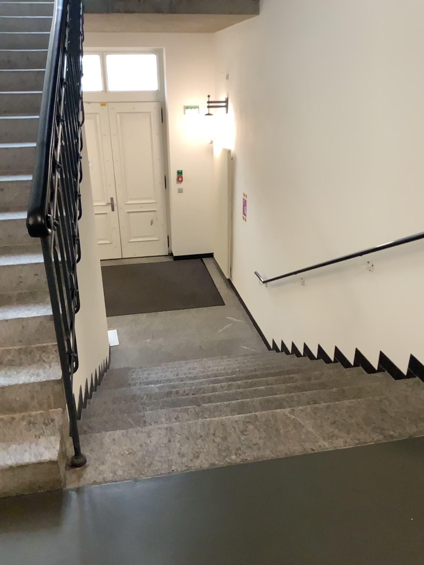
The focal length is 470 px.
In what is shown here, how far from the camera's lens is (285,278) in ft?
15.7

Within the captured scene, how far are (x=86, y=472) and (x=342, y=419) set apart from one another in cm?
115

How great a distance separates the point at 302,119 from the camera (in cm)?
403

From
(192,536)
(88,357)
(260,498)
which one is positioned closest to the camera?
(192,536)

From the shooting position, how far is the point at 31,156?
3.18 m

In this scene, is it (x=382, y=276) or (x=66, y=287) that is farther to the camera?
(x=382, y=276)

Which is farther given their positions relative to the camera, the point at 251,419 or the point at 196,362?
the point at 196,362

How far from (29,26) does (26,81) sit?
2.48ft

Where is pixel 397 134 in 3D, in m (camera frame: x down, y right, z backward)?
(-0.82, 1.08, -2.70)

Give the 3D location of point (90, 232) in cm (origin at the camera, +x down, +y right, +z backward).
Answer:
(-40, -107, -416)

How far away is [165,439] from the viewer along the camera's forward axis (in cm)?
207

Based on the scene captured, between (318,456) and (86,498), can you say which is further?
(318,456)

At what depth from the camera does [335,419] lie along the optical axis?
2.16 meters

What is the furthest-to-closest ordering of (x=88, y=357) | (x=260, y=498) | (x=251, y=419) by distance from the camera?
(x=88, y=357) > (x=251, y=419) > (x=260, y=498)

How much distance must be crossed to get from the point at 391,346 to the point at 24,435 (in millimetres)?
2201

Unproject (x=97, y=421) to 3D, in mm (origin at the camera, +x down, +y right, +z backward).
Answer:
(730, -572, -2352)

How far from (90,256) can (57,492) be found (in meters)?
2.49

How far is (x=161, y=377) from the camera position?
3713mm

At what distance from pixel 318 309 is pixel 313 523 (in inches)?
101

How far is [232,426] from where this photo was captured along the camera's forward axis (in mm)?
2145

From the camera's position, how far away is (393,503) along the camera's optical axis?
174cm

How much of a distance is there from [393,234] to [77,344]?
7.56 ft

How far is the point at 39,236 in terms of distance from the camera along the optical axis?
1.66 m
